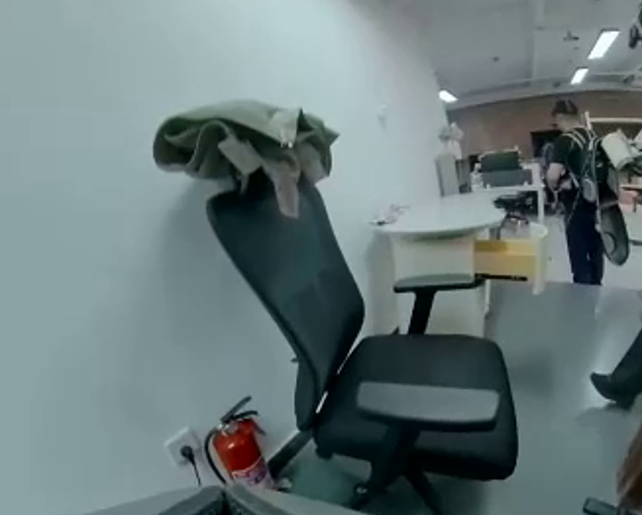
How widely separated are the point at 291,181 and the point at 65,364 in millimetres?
682

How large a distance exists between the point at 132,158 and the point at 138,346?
0.507 meters

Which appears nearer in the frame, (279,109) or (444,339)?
(279,109)

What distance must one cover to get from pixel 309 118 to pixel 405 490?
1.245 meters

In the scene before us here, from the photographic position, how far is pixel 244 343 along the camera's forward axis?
0.937m

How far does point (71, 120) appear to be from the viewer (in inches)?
22.05

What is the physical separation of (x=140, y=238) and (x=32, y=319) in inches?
13.30

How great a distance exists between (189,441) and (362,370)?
1.948ft

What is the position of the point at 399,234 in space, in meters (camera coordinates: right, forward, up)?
(0.331, 1.328, 0.099)

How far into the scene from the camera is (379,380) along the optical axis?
0.847 m

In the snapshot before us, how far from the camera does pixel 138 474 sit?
0.570 m

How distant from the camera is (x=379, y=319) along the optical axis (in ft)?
5.808

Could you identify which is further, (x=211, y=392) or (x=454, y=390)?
(x=211, y=392)

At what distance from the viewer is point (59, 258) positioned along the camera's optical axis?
51.0 cm

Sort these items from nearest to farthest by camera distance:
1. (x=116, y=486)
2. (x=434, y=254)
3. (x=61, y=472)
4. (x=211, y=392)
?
(x=61, y=472), (x=116, y=486), (x=211, y=392), (x=434, y=254)

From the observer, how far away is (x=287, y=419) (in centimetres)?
109.1

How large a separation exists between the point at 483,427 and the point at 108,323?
0.812 metres

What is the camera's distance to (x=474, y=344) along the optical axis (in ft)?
3.123

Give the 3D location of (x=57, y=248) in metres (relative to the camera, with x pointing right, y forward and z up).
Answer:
(-0.577, 0.509, 0.058)

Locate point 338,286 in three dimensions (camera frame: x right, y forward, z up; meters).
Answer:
(0.055, 0.927, -0.085)

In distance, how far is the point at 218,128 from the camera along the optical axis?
0.580 metres

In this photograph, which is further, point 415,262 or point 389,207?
point 389,207

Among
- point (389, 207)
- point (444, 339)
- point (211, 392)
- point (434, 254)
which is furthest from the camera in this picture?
point (389, 207)
